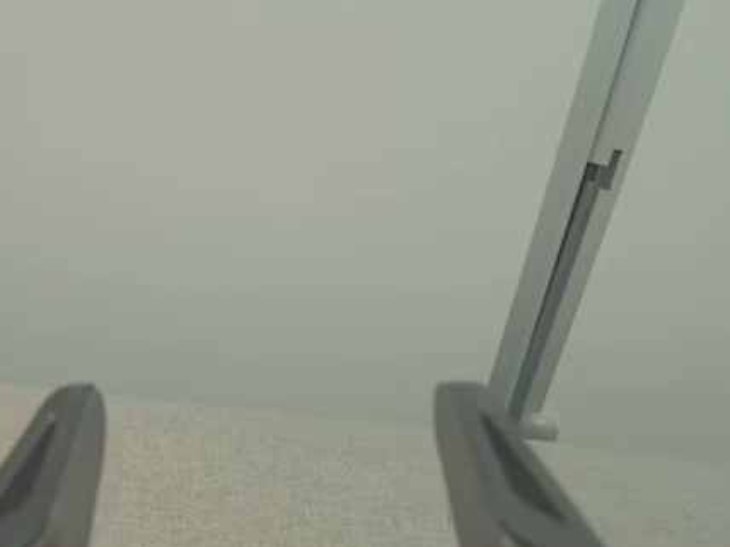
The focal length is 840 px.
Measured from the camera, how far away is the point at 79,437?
91 mm

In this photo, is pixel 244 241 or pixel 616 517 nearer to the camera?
pixel 616 517

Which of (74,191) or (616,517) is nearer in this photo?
(616,517)

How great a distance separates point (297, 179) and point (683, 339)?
402 millimetres

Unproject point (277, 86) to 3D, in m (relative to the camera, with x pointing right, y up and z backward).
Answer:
(-0.070, 0.147, -0.669)

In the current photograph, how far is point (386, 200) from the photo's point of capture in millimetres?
718

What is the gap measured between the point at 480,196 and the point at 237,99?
0.219 m

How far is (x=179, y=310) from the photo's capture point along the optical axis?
0.723 m

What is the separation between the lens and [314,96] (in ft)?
2.221

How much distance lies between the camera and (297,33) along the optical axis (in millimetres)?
657

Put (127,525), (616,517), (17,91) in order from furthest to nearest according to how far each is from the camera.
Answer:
(17,91), (616,517), (127,525)

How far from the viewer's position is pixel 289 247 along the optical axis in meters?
0.720

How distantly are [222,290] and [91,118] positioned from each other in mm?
179

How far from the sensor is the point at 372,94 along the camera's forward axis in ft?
2.245

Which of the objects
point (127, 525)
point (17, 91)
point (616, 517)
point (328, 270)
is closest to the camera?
point (127, 525)

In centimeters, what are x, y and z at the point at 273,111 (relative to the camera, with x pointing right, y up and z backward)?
(-7.3, 12.8, -67.6)

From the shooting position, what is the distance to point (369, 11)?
66.0 centimetres

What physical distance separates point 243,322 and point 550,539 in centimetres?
66.8

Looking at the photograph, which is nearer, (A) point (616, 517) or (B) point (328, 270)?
(A) point (616, 517)

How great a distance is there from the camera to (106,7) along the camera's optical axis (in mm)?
625

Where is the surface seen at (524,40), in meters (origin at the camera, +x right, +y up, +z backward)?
(0.124, 0.184, -0.690)

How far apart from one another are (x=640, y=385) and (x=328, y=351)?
0.310 meters

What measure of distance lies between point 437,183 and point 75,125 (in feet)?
0.976
